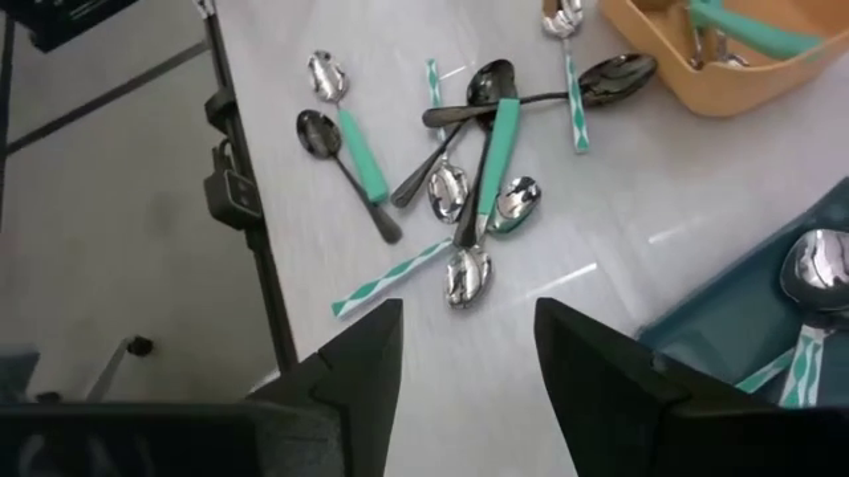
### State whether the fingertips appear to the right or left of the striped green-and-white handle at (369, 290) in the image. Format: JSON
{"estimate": "right"}

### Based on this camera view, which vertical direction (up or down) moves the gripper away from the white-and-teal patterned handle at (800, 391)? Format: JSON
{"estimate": "up"}

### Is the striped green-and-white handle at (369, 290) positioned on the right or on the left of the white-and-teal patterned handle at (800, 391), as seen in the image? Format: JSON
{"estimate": "left"}

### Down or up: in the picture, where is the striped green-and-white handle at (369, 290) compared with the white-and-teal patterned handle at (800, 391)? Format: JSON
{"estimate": "up"}

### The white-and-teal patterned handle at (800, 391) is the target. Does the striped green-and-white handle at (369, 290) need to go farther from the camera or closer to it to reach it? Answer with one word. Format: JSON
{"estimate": "closer"}

